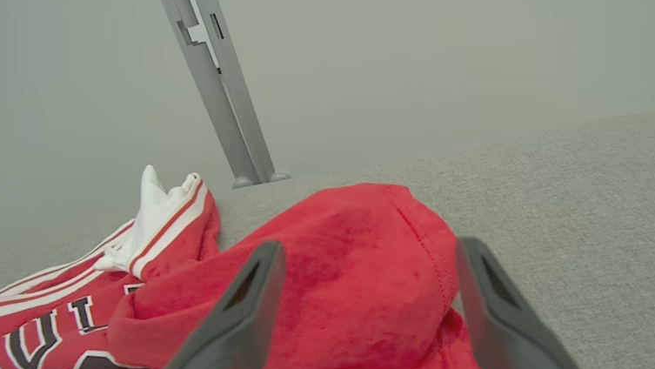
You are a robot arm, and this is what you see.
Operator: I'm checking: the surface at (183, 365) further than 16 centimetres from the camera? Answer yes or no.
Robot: No.
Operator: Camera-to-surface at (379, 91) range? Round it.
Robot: Approx. 69 centimetres.
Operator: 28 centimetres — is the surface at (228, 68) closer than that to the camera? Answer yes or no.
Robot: No.
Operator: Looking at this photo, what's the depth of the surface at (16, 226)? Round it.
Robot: Approx. 83 centimetres.
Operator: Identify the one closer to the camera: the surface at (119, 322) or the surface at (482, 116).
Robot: The surface at (119, 322).
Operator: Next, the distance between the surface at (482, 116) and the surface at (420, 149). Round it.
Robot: Approx. 11 centimetres.
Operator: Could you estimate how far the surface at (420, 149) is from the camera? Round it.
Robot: Approx. 73 centimetres.
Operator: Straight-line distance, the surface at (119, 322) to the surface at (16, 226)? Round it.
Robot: Approx. 81 centimetres.
